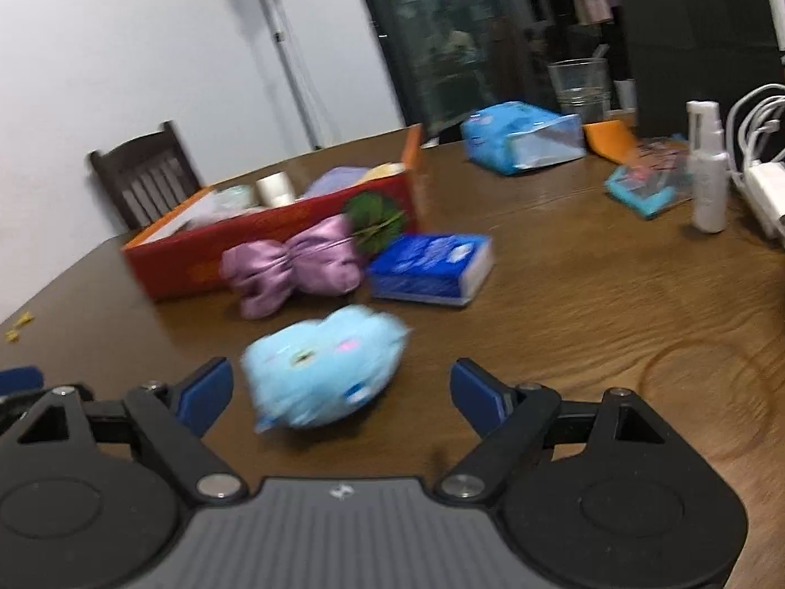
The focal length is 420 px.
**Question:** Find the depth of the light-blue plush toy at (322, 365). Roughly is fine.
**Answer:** 19 cm

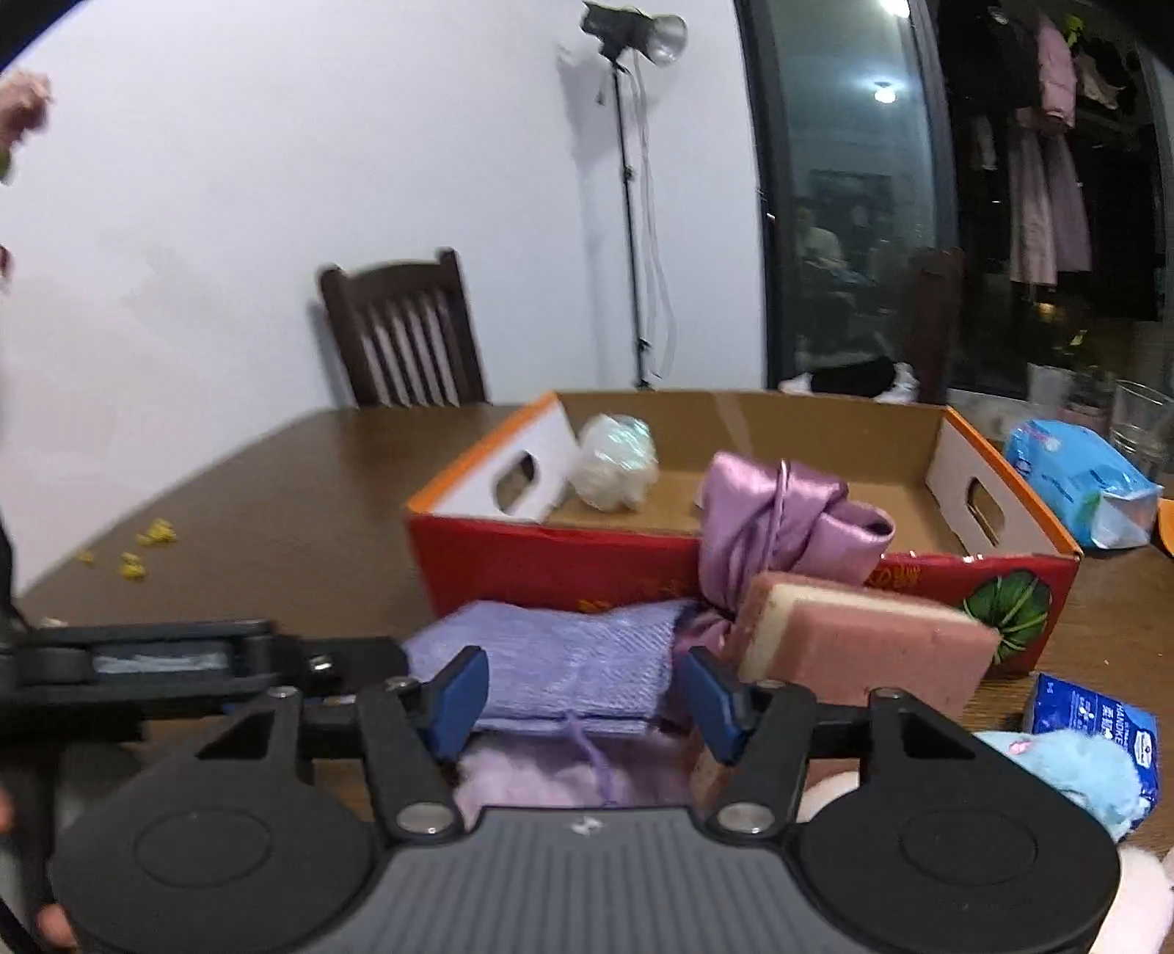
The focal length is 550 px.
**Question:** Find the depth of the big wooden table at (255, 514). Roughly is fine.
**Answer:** 47 cm

